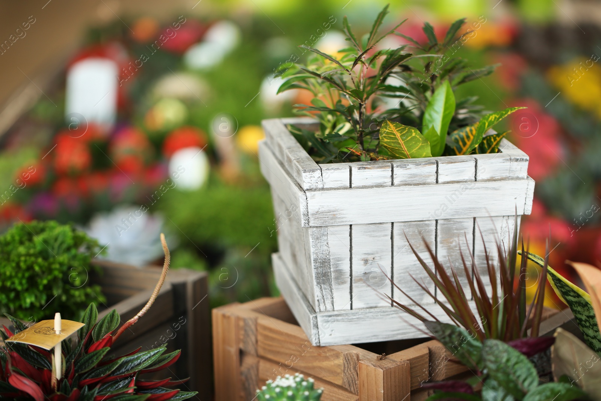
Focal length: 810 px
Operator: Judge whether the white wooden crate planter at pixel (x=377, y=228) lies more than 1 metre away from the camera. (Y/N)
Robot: N
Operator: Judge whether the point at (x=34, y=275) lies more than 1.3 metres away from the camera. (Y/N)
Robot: N
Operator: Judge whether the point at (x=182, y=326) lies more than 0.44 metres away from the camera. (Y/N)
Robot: Y
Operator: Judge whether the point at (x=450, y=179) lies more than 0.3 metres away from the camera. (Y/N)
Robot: Y
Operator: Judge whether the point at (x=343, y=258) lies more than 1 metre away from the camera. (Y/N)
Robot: N
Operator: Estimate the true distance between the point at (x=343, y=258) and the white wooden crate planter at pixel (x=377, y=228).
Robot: about 3.7 centimetres
